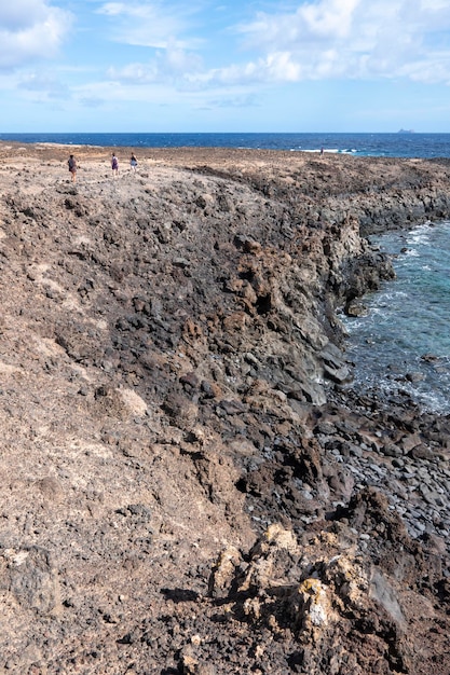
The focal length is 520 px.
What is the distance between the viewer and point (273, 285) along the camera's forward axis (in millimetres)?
24797

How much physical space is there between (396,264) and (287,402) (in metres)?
25.8

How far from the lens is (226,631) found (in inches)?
307

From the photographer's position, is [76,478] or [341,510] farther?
[341,510]

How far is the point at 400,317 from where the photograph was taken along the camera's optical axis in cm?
3022

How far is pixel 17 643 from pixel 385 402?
54.7 ft

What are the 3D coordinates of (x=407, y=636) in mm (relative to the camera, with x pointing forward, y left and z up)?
(7727, -2709, -4449)

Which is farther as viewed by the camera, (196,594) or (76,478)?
(76,478)

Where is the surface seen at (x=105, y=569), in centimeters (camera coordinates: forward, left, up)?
(948, 218, -424)

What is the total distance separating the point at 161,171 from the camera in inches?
1556

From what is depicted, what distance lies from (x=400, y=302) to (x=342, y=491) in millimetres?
20470

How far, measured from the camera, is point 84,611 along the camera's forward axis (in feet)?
28.1

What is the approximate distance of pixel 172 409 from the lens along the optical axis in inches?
610

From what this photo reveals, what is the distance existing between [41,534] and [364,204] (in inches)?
1958

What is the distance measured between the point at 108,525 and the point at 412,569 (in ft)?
23.7

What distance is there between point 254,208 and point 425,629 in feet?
100

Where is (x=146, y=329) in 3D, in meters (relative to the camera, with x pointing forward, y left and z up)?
(19.92, 3.02, 0.31)

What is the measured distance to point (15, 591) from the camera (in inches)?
335

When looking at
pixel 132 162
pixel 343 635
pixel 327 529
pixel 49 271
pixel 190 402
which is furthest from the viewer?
pixel 132 162

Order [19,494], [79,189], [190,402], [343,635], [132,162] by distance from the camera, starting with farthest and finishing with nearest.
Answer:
[132,162] → [79,189] → [190,402] → [19,494] → [343,635]

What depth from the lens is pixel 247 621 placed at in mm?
7902

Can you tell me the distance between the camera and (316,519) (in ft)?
44.6
